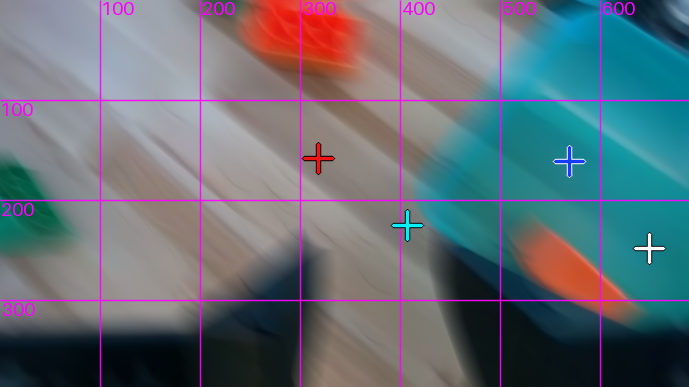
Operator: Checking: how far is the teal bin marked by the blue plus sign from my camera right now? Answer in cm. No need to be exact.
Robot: Around 22 centimeters
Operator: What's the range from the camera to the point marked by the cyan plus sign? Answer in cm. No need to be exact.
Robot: Around 22 centimeters
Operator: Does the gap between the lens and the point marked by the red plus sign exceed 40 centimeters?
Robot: No
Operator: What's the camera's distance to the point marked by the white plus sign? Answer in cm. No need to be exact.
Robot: Around 21 centimeters
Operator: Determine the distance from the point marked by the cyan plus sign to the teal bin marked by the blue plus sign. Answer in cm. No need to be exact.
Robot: Around 11 centimeters
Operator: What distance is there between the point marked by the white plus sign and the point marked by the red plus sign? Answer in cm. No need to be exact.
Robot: Around 21 centimeters
